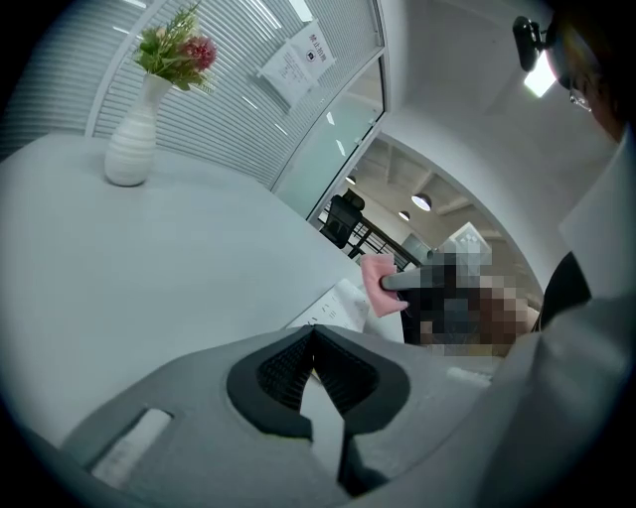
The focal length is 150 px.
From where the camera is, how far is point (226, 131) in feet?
1.817

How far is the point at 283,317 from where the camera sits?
0.192 meters

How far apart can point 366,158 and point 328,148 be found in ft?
9.201

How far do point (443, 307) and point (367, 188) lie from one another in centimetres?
432.3

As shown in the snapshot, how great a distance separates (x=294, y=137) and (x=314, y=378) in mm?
1242

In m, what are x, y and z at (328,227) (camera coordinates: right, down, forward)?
(0.146, -0.294, 1.799)

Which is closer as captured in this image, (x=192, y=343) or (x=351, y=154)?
(x=192, y=343)

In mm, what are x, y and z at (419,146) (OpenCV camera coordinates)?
(1410, -1443, 1543)

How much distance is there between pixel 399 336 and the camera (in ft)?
1.088

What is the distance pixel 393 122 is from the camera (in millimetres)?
1624

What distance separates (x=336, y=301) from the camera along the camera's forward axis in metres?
0.247

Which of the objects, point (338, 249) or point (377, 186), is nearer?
point (338, 249)

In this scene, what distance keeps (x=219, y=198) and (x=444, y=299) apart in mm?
544

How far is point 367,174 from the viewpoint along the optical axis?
150.80 inches

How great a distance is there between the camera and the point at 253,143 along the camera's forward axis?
723mm

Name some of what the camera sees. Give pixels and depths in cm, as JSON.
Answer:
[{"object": "strip", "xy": [336, 306], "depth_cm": 23.3}]

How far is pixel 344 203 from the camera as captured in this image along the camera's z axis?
5.897ft

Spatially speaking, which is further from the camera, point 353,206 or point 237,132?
point 353,206
